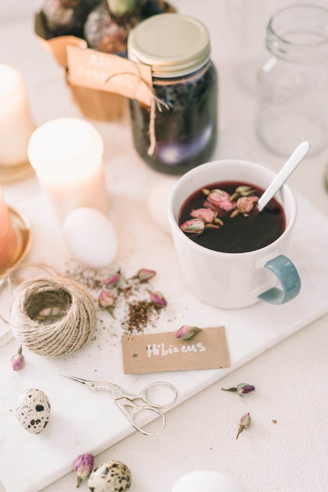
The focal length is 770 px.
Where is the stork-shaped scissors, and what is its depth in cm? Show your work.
Location: (130, 400)
Edge pixels: (60, 375), (165, 416)
Span in pixels = sqrt((165 - 60)^2 + (416 - 375)^2) = 113 px
Real span ≈ 8.4 cm
Depth = focal length * real span / span in pixels = 770 * 8.4 / 113 = 57.2 cm
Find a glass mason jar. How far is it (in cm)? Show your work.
Location: (175, 93)
Edge pixels: (172, 14), (178, 173)
Span in pixels = sqrt((178 - 172)^2 + (173 - 14)^2) = 159 px
Real span ≈ 13.6 cm
Depth = focal length * real span / span in pixels = 770 * 13.6 / 159 = 65.9 cm
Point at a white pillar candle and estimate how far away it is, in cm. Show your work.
Location: (70, 164)
Edge pixels: (54, 120), (84, 205)
Span in pixels = sqrt((84 - 54)^2 + (205 - 120)^2) = 90 px
Real span ≈ 7.6 cm
Depth = focal length * real span / span in pixels = 770 * 7.6 / 90 = 65.0 cm
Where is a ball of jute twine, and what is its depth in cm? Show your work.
Location: (52, 316)
Edge pixels: (11, 308), (95, 325)
Span in pixels = sqrt((95 - 11)^2 + (325 - 308)^2) = 86 px
Real span ≈ 6.5 cm
Depth = focal length * real span / span in pixels = 770 * 6.5 / 86 = 58.2 cm
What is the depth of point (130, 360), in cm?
59.7
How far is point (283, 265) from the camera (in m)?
0.554
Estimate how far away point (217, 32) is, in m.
0.869
